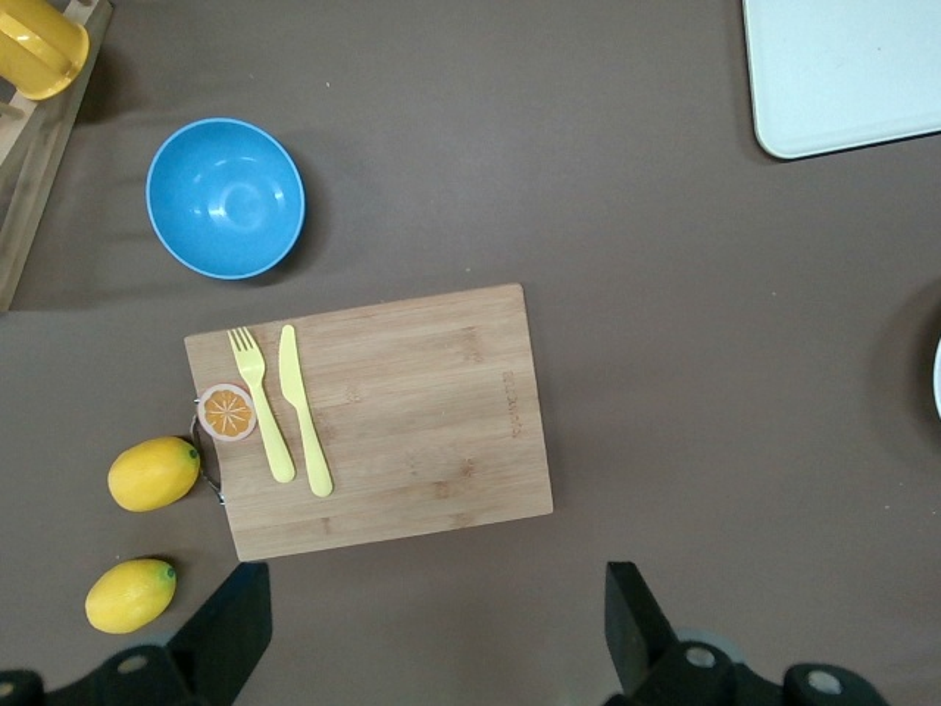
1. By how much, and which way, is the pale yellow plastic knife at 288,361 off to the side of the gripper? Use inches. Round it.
That's 7in left.
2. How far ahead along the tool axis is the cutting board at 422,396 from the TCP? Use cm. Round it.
It's 40cm.
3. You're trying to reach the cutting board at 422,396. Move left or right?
It's left for the cutting board at 422,396.
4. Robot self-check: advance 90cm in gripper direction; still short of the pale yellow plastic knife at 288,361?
No.
